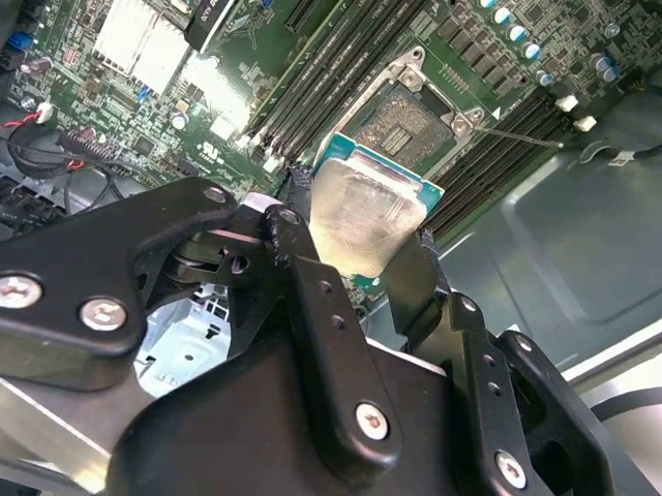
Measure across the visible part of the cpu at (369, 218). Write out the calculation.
True size: about 4.1 cm
Opposite edges: (311, 186), (406, 239)
Size in the image = sqrt((406 - 311)^2 + (239 - 186)^2) = 109 px
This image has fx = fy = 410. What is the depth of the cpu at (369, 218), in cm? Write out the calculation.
Depth = focal length * true size / size in the image = 410 * 4.1 / 109 = 15.4 cm
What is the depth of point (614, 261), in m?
0.208
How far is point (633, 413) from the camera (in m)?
0.309
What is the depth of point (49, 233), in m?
0.068
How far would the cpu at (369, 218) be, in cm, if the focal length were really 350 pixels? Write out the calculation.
Depth = focal length * true size / size in the image = 350 * 4.1 / 109 = 13.2 cm
